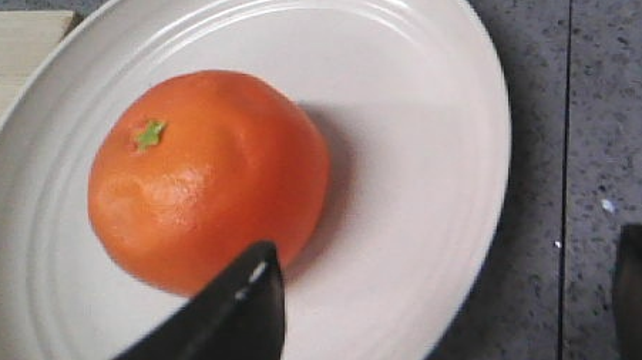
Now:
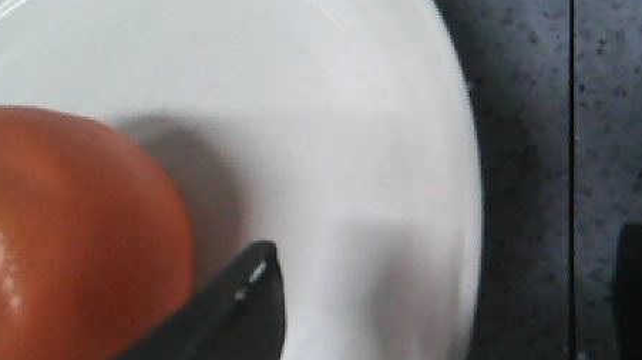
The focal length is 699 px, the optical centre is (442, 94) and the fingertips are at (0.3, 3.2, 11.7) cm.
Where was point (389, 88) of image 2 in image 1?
[452, 90]
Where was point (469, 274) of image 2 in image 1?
[498, 191]
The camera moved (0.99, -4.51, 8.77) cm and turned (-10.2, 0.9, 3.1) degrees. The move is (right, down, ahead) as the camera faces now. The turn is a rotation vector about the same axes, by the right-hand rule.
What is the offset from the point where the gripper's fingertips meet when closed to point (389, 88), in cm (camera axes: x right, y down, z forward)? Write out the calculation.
In image 1: (452, 90)
Lens distortion: small
Without the rotation = (452, 90) rotated by (10.2, -0.9, -3.1) degrees = (437, -36)
Disparity in y = -36 − 88 = -124 px
Pixels from centre = -36 − 94 = -130 px
Depth = (focal length × move down − pixels from centre × move ahead) / disparity = (699 × (-4.51) − (-130) × 8.77) / (-124) = (-3152.49 − (-1140.1)) / (-124) = -2012.39 / (-124) = 16.2 cm
Right of the camera = (x − centre x) × depth / focal length = (389 − 442) × 16.2 / 699 = -1.2 cm
Down from the camera = (y − centre y) × depth / focal length = (88 − 94) × 16.2 / 699 = -0.1 cm
From the fingertips = (right, down, depth) − fingertips = (-1.2, -0.1, 16.2) − (0.3, 3.2, 11.7) = (-1.5, -3.3, 4.5) cm
Between the fingers? no
